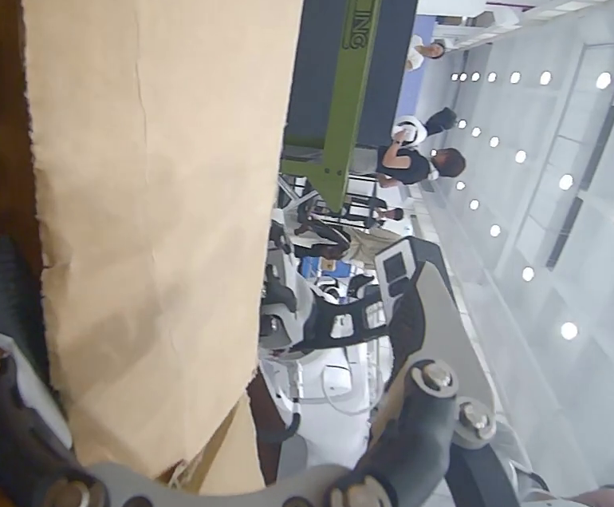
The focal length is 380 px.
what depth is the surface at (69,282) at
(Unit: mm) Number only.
74
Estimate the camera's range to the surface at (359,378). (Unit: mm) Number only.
408
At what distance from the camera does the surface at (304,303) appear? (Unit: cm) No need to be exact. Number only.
29
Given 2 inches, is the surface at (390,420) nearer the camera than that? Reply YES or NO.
NO
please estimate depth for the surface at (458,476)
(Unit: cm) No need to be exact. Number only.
8
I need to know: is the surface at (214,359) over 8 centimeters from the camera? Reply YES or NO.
YES
